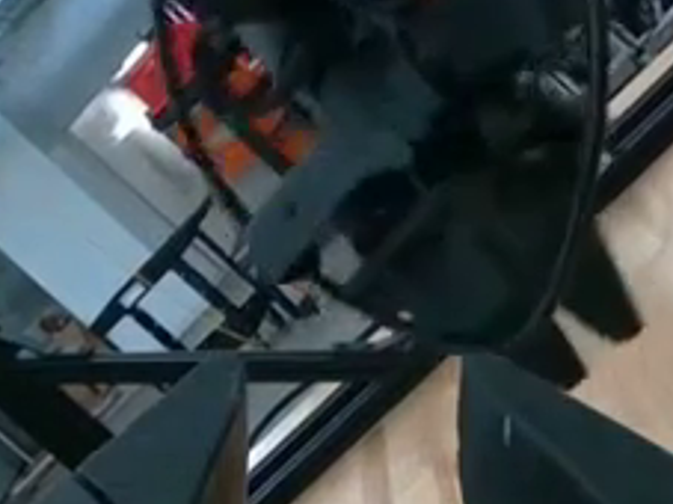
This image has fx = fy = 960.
estimated depth of pixel 182,392: 9.3 centimetres.
pixel 440,499 camera depth: 57.5 centimetres.
sensor-to-pixel 383,286 distance: 31.7 centimetres.
